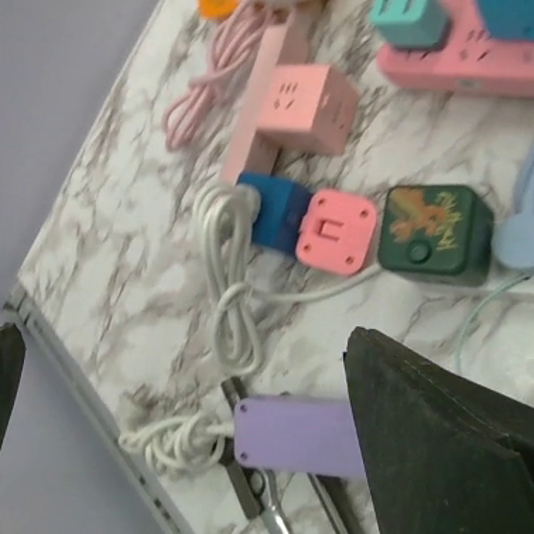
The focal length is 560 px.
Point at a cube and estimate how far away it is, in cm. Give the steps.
Location: (308, 112)
Edge pixels: (267, 94), (352, 120)
Apparent span = √((352 − 267)² + (120 − 94)²) = 89 px
True span ≈ 7.8 cm
Distance = focal length × true span / apparent span = 560 × 7.8 / 89 = 49.1 cm
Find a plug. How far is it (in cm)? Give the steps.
Location: (408, 14)
Edge pixels: (370, 17), (449, 17)
Apparent span = 449 − 370 = 79 px
True span ≈ 5.3 cm
Distance = focal length × true span / apparent span = 560 × 5.3 / 79 = 37.6 cm
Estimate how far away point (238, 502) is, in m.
0.492
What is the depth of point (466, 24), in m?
0.381
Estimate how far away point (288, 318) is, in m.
0.497
